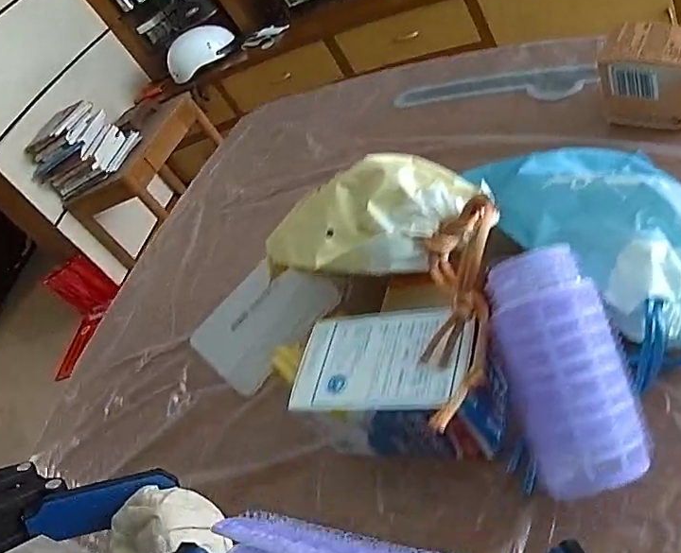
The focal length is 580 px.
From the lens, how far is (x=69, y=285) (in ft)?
6.859

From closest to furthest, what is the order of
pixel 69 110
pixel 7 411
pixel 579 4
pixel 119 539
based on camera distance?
pixel 119 539, pixel 579 4, pixel 69 110, pixel 7 411

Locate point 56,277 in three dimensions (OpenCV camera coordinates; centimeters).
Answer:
(-110.1, -4.6, 208.2)

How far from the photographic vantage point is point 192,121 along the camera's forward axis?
6.561 feet

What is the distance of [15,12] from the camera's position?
5.759 ft

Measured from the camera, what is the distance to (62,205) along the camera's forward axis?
74.72 inches

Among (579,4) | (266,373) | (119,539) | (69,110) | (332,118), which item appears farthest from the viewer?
(69,110)

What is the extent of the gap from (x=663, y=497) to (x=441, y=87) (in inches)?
14.44

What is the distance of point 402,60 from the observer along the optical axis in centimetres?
173.4

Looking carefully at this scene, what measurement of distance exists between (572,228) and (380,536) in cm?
15.1

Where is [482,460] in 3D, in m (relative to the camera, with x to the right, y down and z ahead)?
(0.058, 0.074, 0.223)

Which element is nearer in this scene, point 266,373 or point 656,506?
point 656,506

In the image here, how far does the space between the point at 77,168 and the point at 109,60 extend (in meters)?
0.627

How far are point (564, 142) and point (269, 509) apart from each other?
0.273 m

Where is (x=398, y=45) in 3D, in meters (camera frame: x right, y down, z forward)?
(0.163, -0.723, 1.698)

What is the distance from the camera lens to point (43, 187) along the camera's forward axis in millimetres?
1845

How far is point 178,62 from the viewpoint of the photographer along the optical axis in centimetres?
198.7

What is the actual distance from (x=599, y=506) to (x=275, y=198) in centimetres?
33.4

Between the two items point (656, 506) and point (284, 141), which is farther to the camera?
point (284, 141)

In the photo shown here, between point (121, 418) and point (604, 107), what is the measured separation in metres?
0.371

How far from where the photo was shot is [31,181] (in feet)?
5.924

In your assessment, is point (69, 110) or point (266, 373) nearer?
point (266, 373)

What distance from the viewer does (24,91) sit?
5.899ft
